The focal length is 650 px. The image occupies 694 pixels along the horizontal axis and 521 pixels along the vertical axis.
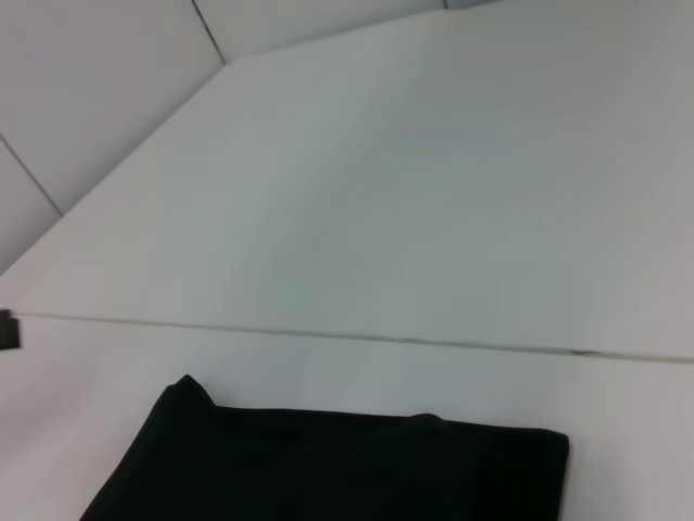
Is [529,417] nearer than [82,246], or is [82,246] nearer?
[529,417]

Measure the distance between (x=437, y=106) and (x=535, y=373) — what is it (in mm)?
396

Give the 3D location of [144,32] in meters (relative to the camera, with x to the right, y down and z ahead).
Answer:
(-0.317, -0.349, 1.005)

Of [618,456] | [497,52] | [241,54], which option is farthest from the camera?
[241,54]

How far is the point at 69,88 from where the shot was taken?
0.909m

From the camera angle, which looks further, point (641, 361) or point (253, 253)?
point (253, 253)

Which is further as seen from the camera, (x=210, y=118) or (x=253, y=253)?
(x=210, y=118)

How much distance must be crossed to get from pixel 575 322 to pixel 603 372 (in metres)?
0.042

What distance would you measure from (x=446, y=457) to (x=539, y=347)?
0.296 ft

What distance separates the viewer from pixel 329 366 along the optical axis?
45.1 cm

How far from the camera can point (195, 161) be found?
2.795 ft

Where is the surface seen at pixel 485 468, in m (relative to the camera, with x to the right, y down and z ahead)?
(0.068, 0.106, 0.340)

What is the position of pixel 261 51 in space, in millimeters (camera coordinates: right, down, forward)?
(-154, -353, 1108)

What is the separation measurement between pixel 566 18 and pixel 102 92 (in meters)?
0.634

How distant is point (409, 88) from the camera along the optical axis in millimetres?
770

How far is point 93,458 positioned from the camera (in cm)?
47.1

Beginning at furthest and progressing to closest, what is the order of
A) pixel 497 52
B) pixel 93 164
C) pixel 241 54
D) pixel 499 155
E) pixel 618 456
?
1. pixel 241 54
2. pixel 93 164
3. pixel 497 52
4. pixel 499 155
5. pixel 618 456

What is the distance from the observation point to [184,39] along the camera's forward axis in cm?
107.0

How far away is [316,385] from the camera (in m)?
0.442

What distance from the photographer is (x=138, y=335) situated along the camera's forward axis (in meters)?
0.577

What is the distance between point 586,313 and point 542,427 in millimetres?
85

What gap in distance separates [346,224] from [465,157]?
12.5 cm

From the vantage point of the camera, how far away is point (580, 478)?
322mm
